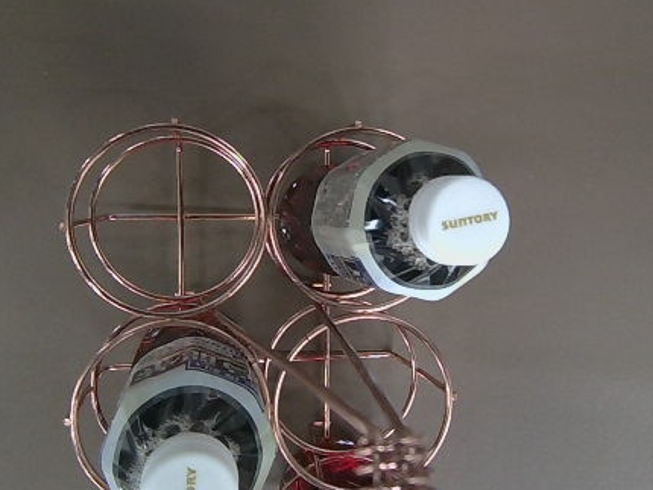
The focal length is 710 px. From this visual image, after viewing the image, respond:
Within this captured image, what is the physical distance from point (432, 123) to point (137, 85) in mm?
184

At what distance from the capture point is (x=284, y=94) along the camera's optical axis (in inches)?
17.37

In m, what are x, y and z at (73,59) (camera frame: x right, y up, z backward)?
(-0.153, 0.112, -0.432)

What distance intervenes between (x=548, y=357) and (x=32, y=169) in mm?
346

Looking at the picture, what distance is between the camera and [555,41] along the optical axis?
452mm

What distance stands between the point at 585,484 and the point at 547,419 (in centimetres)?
5.2

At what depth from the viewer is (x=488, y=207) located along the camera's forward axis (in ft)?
0.79

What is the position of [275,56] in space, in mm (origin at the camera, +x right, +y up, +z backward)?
(-32, 117, -440)

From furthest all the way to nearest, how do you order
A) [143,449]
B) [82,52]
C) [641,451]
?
[641,451] → [82,52] → [143,449]

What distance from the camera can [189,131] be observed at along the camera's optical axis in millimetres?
431

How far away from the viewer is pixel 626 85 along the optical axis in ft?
1.50

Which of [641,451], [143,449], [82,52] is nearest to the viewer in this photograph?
[143,449]

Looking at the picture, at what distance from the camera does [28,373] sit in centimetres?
43.8

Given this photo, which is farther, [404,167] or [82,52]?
[82,52]

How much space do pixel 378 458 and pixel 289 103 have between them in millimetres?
314

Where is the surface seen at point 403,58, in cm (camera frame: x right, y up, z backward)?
(4.9, 11.9, -44.5)

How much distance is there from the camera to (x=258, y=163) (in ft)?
1.45

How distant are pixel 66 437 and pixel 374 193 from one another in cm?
28.1

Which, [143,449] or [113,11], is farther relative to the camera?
[113,11]

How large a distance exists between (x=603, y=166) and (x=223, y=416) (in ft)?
1.04

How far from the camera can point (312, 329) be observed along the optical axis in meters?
0.45

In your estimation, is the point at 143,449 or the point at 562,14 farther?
the point at 562,14

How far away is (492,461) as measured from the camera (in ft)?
1.51
